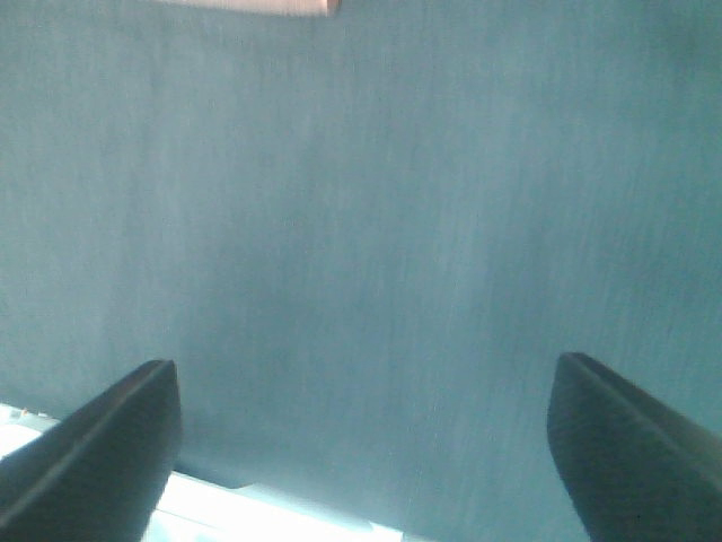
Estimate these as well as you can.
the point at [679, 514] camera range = 0.08m.
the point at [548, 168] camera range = 0.33m.
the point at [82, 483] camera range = 0.08m.
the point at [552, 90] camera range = 0.33m.
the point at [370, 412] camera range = 0.34m.
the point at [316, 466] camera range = 0.34m.
